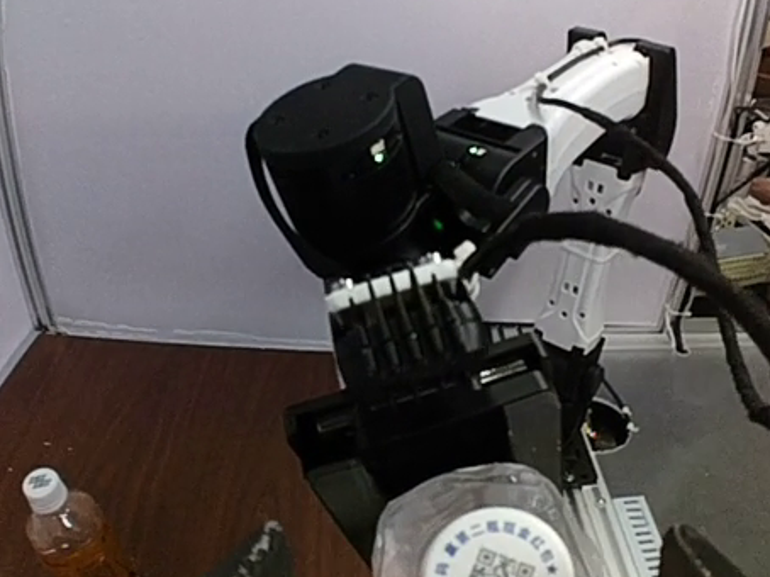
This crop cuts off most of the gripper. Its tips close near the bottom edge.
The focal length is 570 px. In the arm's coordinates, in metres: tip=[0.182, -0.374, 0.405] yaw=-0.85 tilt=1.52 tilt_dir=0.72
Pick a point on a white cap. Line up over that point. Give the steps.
White cap: at (497, 576)
Where the gripper would land: (474, 567)
Error right in the image ≈ 0.005 m
Error up in the image ≈ 0.000 m
Image right, in the arm's axes = (cos(yaw), sin(yaw)) = (cos(-0.85), sin(-0.85)) = (0.660, -0.751)
Image up, in the arm's axes = (-sin(yaw), cos(yaw)) = (0.751, 0.660)
Move = error right × image right + error up × image up = 0.005 × (0.660, -0.751) + 0.000 × (0.751, 0.660) = (0.003, -0.004) m
Goal = tip + move = (0.182, -0.374) + (0.003, -0.004) = (0.185, -0.378) m
Length of the move = √(0.003² + (-0.004)²) = 0.005 m
Lined up already (within 0.02 m)? 0.005 < 0.02, so yes
